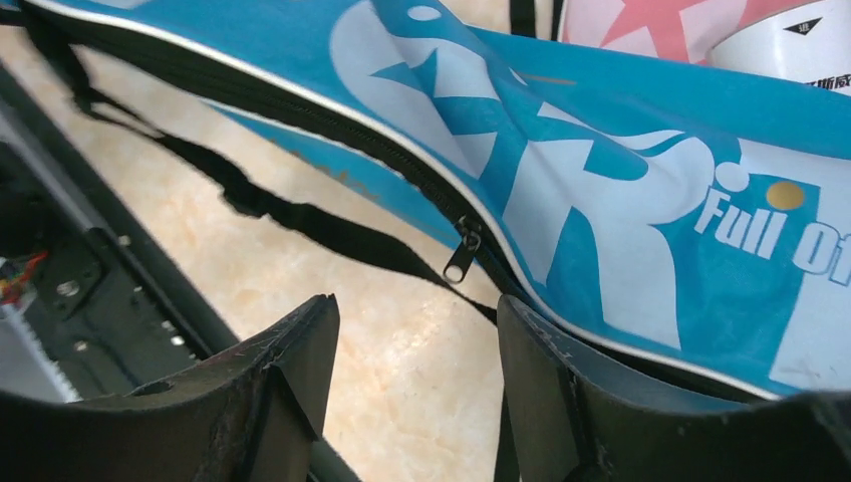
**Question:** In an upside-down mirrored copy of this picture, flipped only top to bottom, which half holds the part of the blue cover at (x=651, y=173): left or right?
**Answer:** Right

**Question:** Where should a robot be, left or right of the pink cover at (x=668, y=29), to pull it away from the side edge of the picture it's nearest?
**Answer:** Left

